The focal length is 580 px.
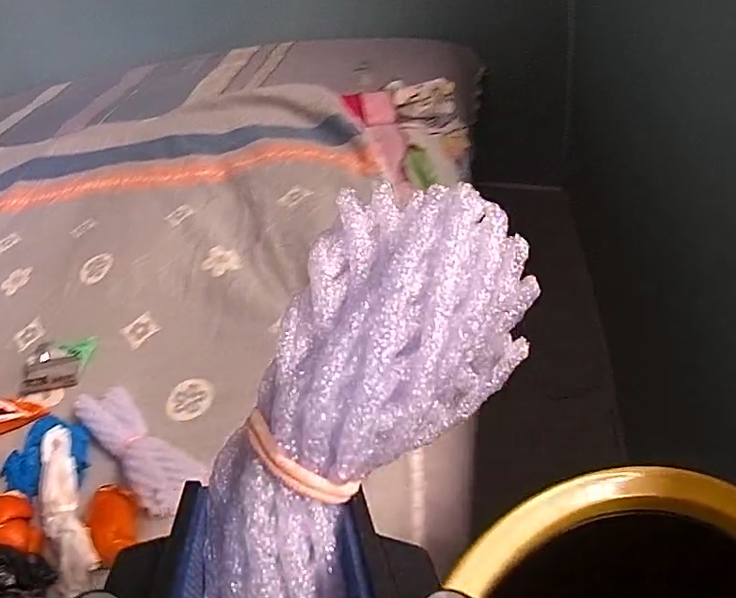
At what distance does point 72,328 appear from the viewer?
574mm

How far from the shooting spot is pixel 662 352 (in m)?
0.855

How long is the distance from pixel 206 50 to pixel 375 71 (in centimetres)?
68.8

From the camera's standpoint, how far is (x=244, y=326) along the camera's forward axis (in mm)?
553

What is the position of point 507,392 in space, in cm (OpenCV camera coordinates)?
(28.1, 18.1, 112.3)

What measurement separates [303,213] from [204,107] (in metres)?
0.441

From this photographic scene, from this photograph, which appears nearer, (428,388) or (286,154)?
(428,388)

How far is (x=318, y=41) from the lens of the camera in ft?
5.092

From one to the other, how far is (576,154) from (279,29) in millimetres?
927

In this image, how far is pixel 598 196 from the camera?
4.295ft

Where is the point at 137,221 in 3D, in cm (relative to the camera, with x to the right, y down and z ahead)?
(-29.6, -10.5, 70.7)

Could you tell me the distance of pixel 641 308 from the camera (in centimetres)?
97.6

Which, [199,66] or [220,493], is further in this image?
[199,66]

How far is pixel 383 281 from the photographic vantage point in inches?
4.07

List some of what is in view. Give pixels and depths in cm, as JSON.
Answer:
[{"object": "yellow-rimmed bin", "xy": [643, 490], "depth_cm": 31.2}, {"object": "bed", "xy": [119, 264], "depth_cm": 63.7}]

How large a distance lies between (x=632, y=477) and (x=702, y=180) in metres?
0.562

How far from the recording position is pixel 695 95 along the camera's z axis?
697 mm

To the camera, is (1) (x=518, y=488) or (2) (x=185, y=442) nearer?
(2) (x=185, y=442)
